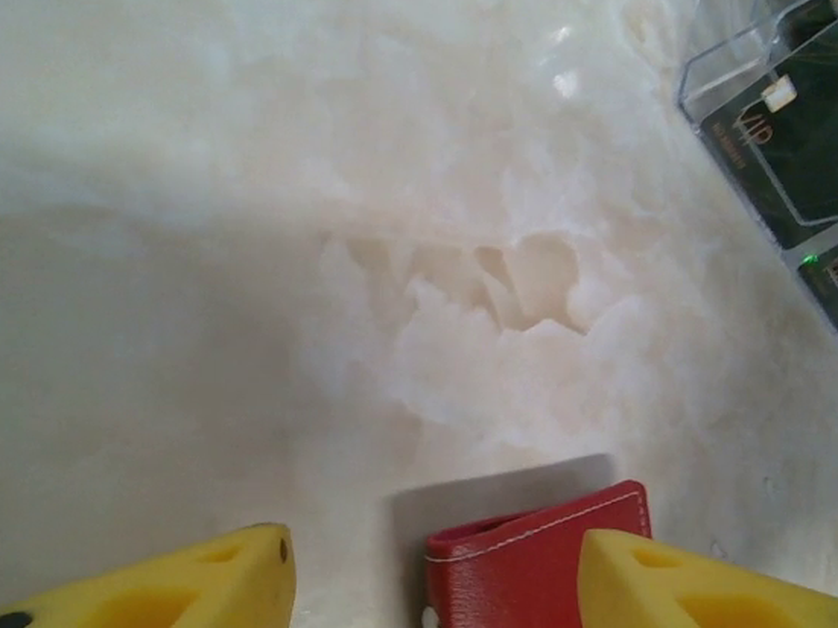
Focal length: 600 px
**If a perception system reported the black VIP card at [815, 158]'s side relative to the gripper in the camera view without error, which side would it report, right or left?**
right

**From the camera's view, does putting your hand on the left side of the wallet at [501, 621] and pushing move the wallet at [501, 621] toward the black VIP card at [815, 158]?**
yes

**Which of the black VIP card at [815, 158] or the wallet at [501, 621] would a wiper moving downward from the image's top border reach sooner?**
the black VIP card

